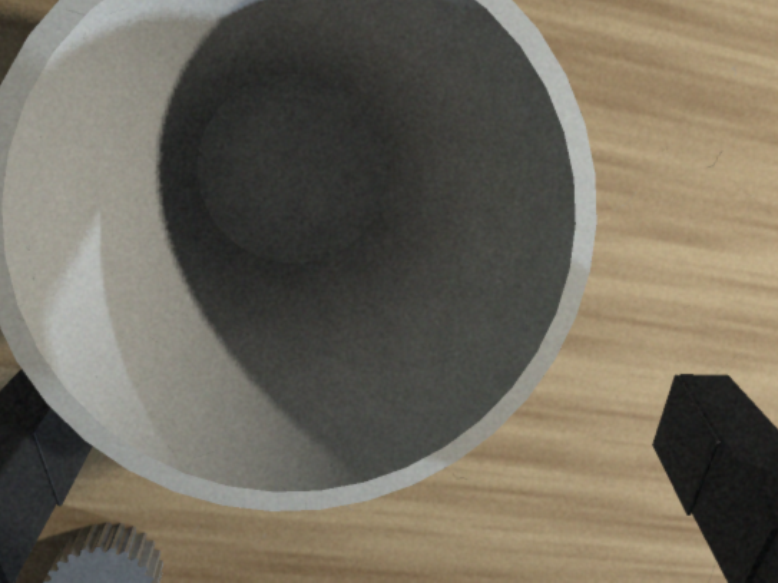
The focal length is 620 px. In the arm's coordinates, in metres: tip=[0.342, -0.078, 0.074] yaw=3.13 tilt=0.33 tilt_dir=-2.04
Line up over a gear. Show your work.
Gear: pixel (106, 557)
Spot straight below the gripper: (340, 295)
Offset right in the picture: about -0.064 m
Offset up in the picture: about -0.069 m
Picture right, in the arm's axes = (cos(yaw), sin(yaw)) = (cos(3.13), sin(3.13)) = (-1.000, 0.012)
Picture up, in the arm's axes = (-sin(yaw), cos(yaw)) = (-0.012, -1.000)
Move = offset right * picture right + offset up * picture up = -0.064 * (-1.000, 0.012) + (-0.069) * (-0.012, -1.000) = (0.065, 0.068) m
Target = tip + move = (0.342, -0.078) + (0.065, 0.068) = (0.407, -0.010) m
Length of the move = sqrt(0.065^2 + 0.068^2) = 0.094 m
Lined up before moving (within 0.02 m)? 0.094 >= 0.02, so no
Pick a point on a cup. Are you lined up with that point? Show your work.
Cup: pixel (285, 206)
Spot straight below the gripper: (340, 295)
Offset right in the picture: about -0.014 m
Offset up in the picture: about 0.025 m
Picture right, in the arm's axes = (cos(yaw), sin(yaw)) = (cos(3.13), sin(3.13)) = (-1.000, 0.012)
Picture up, in the arm's axes = (-sin(yaw), cos(yaw)) = (-0.012, -1.000)
Move = offset right * picture right + offset up * picture up = -0.014 * (-1.000, 0.012) + 0.025 * (-0.012, -1.000) = (0.014, -0.025) m
Target = tip + move = (0.342, -0.078) + (0.014, -0.025) = (0.356, -0.103) m
Length of the move = sqrt(0.014^2 + (-0.025)^2) = 0.029 m
Lined up (within 0.02 m)? 0.029 >= 0.02, so no
